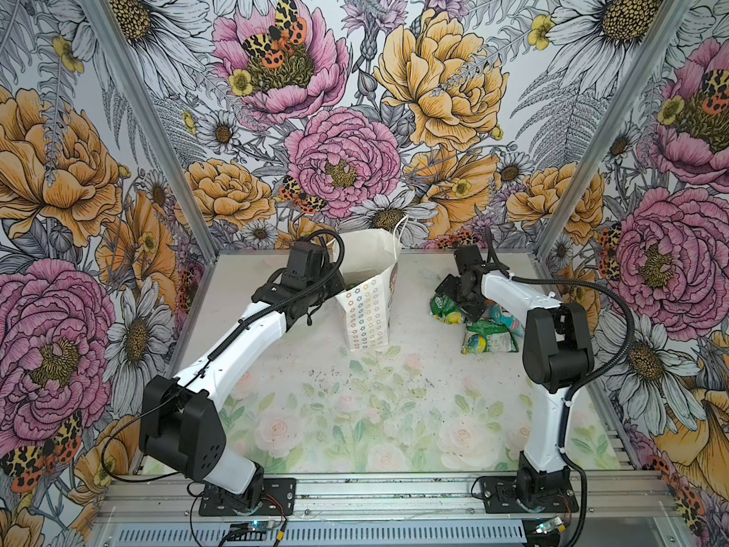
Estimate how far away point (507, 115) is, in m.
0.92
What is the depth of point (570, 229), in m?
1.11
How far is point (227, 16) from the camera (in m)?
0.75
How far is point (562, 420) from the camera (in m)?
0.60
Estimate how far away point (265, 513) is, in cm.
73.1
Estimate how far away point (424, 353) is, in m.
0.99
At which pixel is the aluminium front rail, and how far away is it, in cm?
(334, 510), 74.7 cm
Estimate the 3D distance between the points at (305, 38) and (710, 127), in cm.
85.1
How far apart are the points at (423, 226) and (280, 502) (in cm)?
89.6
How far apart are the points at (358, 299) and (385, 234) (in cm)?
20.7
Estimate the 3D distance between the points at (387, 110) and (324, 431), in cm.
83.0
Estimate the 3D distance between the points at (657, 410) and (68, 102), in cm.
140.3
